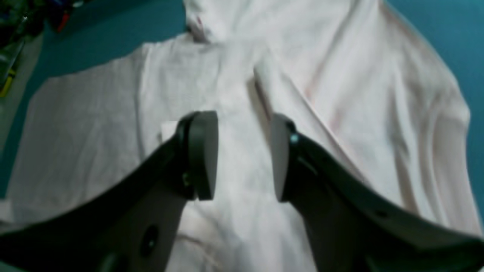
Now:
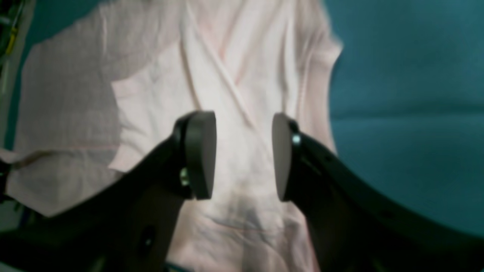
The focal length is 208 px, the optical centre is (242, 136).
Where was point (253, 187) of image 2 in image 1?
out of view
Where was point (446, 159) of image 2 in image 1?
out of view
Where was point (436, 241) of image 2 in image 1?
on the gripper
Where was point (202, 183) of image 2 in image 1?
on the gripper
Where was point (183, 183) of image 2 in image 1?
on the gripper
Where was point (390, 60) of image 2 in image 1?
out of view
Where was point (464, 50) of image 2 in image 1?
out of view
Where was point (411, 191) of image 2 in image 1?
out of view
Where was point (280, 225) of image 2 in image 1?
out of view
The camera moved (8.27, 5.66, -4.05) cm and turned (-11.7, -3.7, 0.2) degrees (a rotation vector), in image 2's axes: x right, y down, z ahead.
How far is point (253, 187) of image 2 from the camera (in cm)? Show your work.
In image 1: out of view, so can't triangulate
Depth by eye ≈ 20.0 cm
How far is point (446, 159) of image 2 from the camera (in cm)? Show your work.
In image 1: out of view, so can't triangulate
Depth by eye ≈ 14.0 cm
